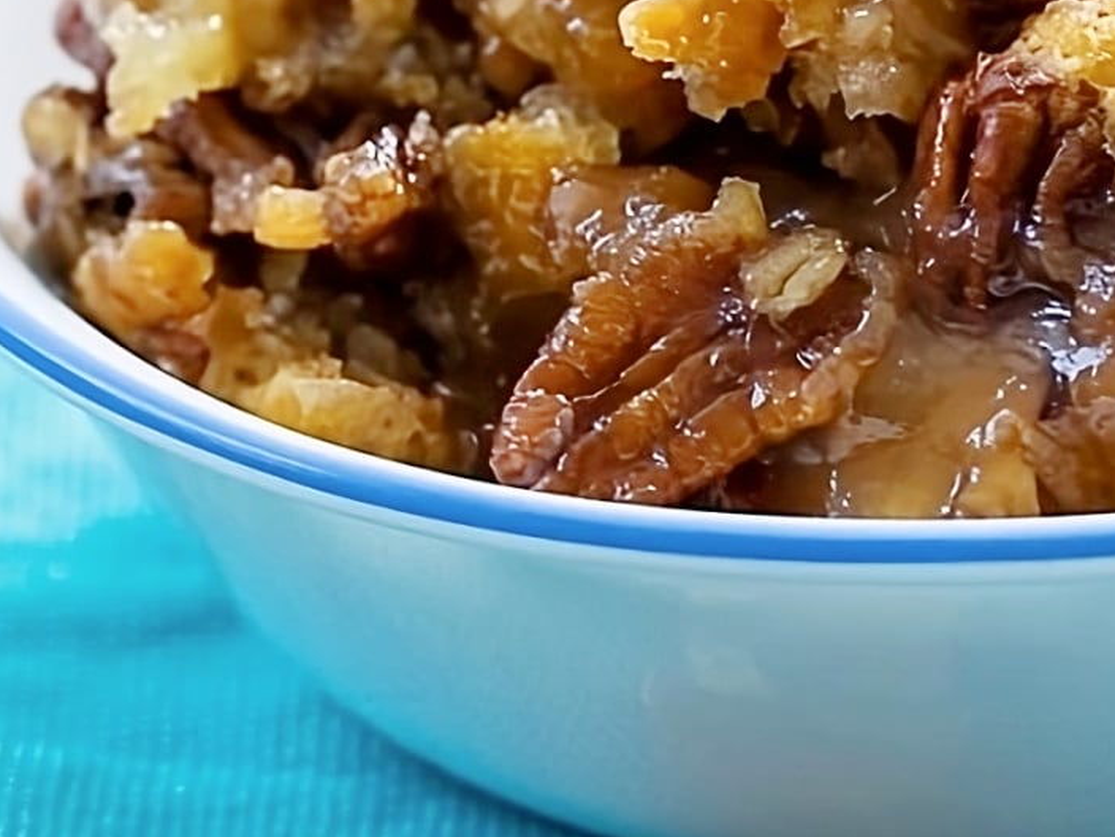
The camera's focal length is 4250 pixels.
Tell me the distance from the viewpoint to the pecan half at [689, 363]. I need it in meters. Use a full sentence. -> Along the camera's viewing axis, the pecan half at [689, 363] is 0.29 meters out.
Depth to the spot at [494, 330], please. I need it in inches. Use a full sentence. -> The spot at [494, 330] lies at roughly 12 inches from the camera.
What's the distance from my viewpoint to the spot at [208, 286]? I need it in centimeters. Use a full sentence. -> In this image, the depth of the spot at [208, 286] is roughly 31 centimeters.
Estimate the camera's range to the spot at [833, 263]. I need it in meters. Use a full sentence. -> The distance from the camera to the spot at [833, 263] is 0.29 meters.
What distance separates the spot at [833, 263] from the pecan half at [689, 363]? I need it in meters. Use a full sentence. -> Measured point to point, the spot at [833, 263] and the pecan half at [689, 363] are 0.01 meters apart.
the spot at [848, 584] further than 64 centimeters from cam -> No.
